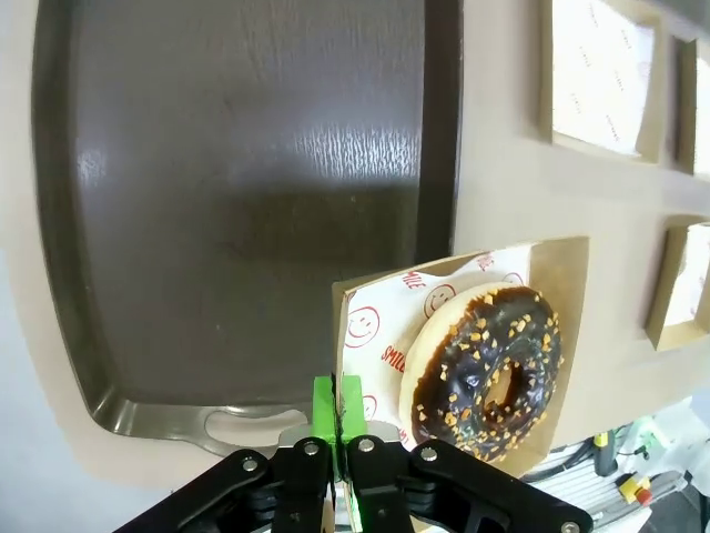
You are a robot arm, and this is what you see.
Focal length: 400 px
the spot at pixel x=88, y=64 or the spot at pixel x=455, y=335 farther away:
spot at pixel x=88, y=64
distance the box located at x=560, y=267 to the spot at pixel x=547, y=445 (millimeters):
110
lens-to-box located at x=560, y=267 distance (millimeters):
185
